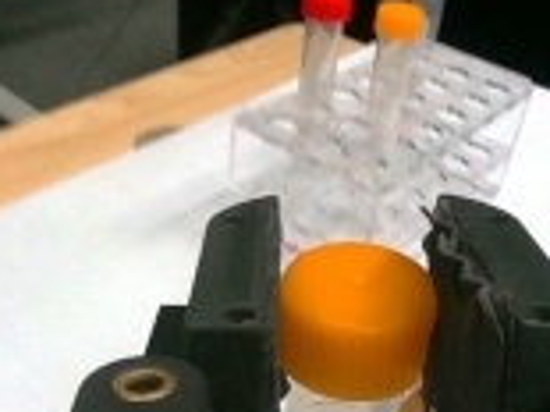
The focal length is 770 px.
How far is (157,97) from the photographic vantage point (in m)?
0.562

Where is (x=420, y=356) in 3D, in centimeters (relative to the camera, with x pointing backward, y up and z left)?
(-9.2, -1.8, -1.7)

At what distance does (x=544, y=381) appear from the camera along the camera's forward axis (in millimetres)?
73

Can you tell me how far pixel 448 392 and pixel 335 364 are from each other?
14 mm

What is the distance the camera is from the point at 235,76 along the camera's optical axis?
606 millimetres

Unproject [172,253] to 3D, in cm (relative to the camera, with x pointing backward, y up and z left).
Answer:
(-38.1, -2.4, 5.1)

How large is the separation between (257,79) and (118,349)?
324mm

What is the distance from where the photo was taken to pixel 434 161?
1.144ft

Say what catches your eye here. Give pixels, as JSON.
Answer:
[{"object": "orange-capped clear tube", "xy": [349, 324]}]

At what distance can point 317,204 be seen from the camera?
1.178 feet

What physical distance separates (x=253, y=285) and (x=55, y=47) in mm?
2092

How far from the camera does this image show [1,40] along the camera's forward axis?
6.742ft

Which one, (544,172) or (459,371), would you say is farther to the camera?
(544,172)

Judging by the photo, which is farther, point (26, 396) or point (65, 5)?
point (65, 5)

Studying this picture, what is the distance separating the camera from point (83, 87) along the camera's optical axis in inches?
74.32

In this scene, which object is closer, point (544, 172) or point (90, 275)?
point (90, 275)

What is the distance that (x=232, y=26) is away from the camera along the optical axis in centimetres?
159.9

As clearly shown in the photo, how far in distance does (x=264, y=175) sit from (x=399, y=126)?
0.243 ft
